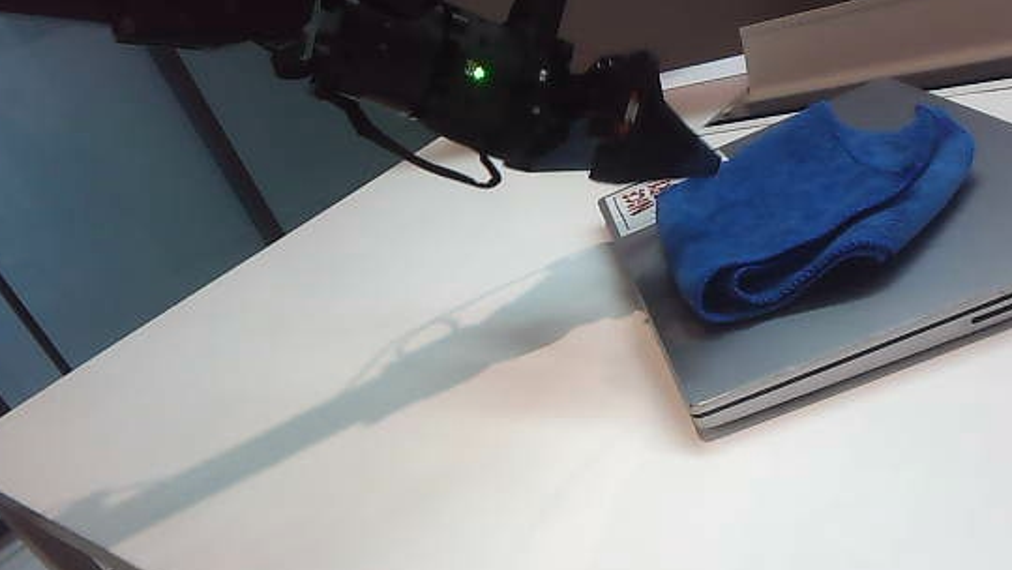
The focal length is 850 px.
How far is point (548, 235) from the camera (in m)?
0.673
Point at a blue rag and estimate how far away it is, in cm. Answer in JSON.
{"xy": [821, 195], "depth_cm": 44.1}
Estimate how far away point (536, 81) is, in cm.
41.2
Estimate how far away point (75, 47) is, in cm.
242.6
